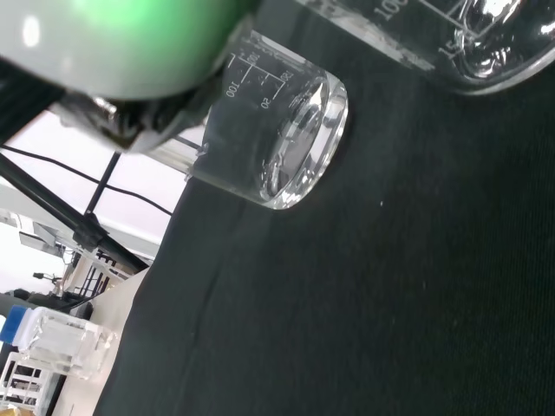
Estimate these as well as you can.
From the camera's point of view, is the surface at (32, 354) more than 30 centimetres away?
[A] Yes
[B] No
A
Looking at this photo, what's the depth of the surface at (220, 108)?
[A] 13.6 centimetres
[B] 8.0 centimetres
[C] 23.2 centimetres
C
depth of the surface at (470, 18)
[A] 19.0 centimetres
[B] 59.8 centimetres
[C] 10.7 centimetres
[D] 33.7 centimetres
C
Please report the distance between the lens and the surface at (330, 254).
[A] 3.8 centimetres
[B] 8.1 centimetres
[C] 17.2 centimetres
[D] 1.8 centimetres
C
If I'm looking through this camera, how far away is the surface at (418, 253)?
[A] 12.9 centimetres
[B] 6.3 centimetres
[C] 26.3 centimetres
A
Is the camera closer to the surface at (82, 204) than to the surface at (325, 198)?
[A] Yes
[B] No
B
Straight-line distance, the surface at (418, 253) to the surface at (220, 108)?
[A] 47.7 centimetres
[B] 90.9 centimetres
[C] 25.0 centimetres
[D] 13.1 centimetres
D
